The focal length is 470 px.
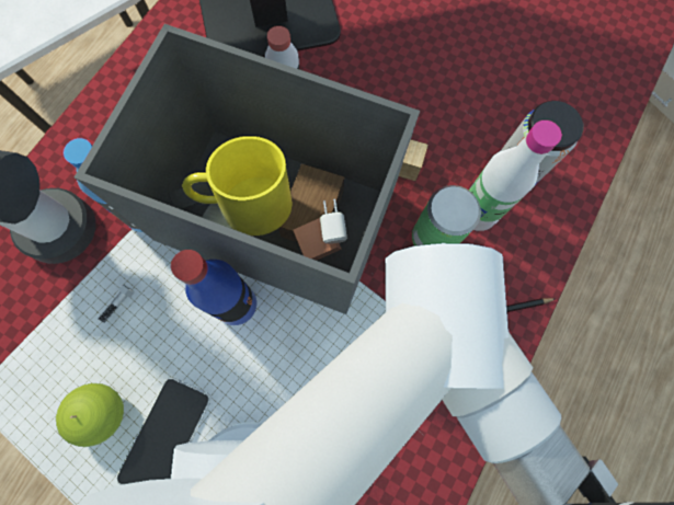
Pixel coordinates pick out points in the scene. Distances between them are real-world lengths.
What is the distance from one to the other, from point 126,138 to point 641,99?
77.6 cm

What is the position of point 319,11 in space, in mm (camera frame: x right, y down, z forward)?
(-29, -405, 779)

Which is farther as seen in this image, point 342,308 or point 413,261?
point 342,308

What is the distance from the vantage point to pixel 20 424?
0.611 meters

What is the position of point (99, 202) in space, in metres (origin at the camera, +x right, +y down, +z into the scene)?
(-0.291, -0.062, 0.570)

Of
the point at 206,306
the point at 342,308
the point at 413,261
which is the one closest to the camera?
the point at 413,261

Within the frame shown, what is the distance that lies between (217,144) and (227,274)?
0.293 meters

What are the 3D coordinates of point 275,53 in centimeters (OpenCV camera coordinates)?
(-8.4, -27.1, 63.2)

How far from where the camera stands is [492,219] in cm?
64.2

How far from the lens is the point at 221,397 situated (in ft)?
2.044

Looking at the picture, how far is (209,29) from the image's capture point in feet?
2.515

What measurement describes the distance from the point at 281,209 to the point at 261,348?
0.202m

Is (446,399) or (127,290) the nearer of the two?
(446,399)

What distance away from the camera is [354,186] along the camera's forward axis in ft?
2.305

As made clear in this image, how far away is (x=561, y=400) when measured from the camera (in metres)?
1.299

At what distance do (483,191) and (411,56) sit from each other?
313 mm

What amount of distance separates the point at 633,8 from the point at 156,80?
31.61 inches

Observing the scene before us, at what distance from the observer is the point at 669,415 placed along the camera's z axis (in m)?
1.292

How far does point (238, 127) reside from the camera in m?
0.678

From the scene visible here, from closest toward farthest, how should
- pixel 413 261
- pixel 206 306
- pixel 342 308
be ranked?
1. pixel 413 261
2. pixel 206 306
3. pixel 342 308

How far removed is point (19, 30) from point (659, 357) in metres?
1.853

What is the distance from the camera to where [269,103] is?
0.580 metres
